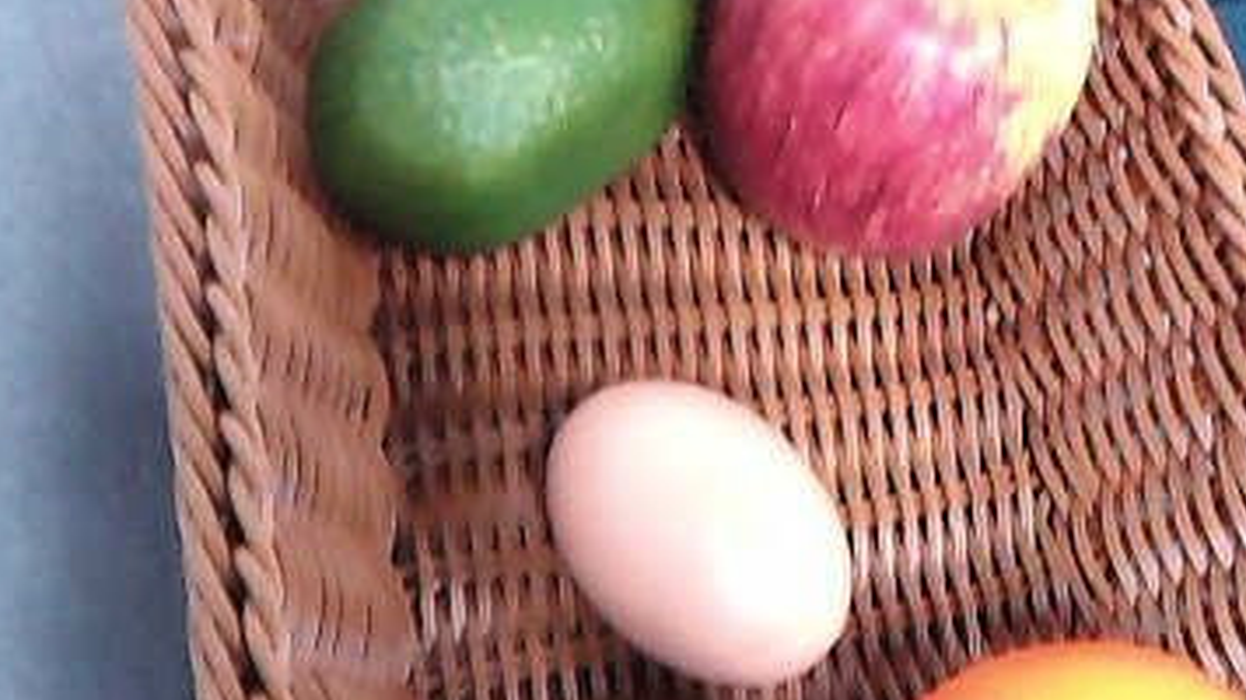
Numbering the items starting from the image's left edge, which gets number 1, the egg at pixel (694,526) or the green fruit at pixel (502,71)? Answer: the green fruit
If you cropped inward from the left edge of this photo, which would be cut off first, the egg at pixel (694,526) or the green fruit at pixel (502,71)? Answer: the green fruit
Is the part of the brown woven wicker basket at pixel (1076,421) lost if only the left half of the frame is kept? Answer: yes
